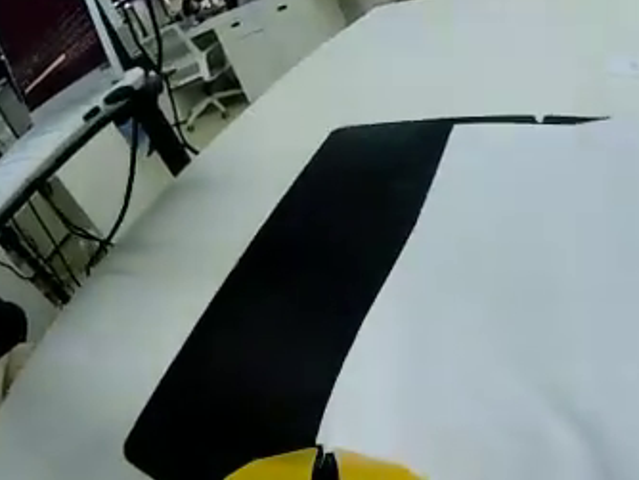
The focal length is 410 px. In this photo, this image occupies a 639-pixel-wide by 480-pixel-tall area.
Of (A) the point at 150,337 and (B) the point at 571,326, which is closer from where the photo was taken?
(B) the point at 571,326

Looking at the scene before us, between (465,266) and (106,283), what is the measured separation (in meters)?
0.295

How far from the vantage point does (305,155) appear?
0.356 m

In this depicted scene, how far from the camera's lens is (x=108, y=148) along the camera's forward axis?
5.487 ft

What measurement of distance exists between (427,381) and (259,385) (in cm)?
8.2

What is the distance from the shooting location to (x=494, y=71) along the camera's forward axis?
1.219 ft

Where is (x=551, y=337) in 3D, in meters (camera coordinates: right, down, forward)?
(0.097, 0.038, 0.144)

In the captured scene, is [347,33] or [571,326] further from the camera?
[347,33]

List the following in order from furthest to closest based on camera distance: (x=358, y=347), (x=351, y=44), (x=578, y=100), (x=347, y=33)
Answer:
(x=347, y=33) > (x=351, y=44) > (x=578, y=100) > (x=358, y=347)

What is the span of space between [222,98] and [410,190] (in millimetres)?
3074

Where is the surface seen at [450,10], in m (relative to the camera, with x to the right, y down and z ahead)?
(0.248, -0.445, 0.657)

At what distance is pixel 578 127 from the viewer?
0.244 metres

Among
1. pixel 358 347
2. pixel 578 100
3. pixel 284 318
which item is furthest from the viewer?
pixel 578 100

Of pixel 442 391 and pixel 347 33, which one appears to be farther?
pixel 347 33

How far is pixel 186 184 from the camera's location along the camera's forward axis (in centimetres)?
41.4

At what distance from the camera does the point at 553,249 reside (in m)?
0.177

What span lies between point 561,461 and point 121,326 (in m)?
0.282

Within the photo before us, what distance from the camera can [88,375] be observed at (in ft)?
0.783

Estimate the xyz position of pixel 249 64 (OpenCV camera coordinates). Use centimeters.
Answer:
(-46.6, -120.5, 254.0)

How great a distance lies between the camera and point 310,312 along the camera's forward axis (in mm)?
211

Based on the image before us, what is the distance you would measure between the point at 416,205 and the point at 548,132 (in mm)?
120

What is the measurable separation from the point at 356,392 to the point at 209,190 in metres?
0.273

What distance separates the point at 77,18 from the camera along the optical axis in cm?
27.0
